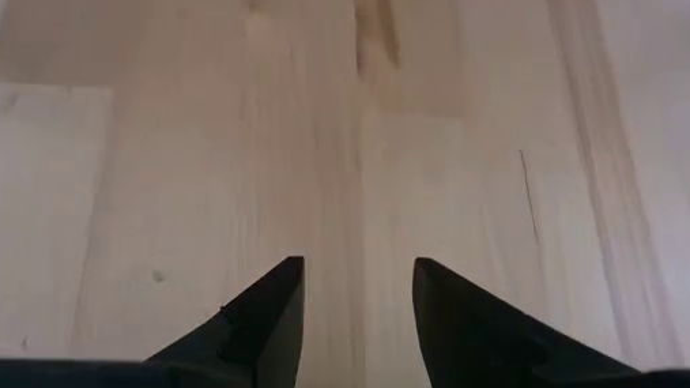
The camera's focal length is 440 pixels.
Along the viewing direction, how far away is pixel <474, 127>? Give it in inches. Approximately 7.3 in.
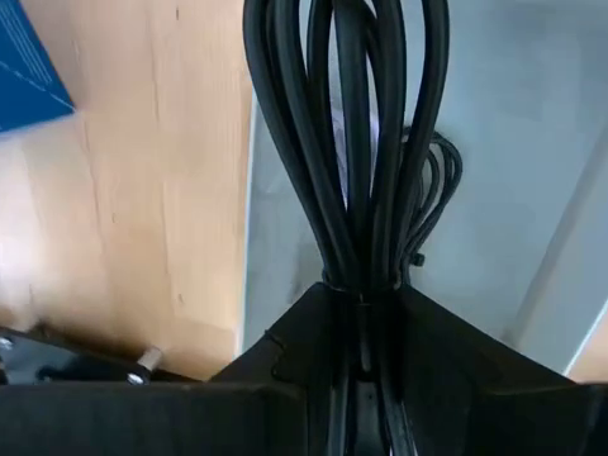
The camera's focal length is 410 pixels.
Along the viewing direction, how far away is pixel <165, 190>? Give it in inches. Approximately 9.9 in.
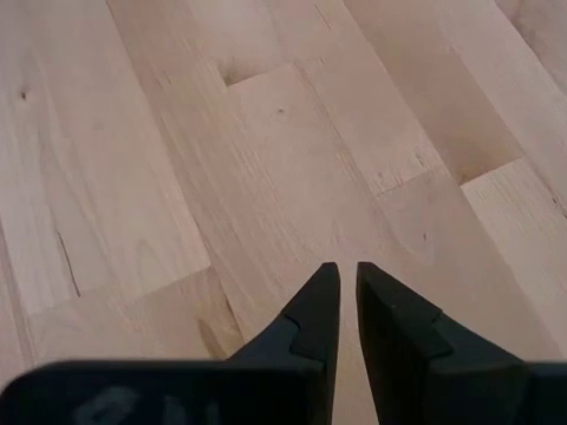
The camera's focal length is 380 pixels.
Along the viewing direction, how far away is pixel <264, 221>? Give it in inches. Approximately 8.5 in.
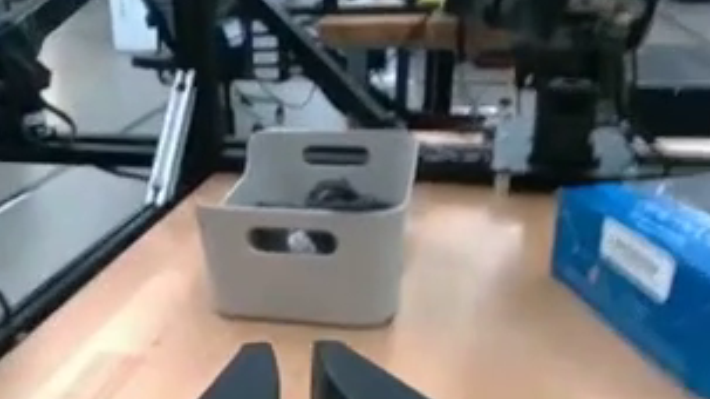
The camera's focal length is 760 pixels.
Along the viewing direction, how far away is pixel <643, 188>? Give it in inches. Approximately 21.8 in.
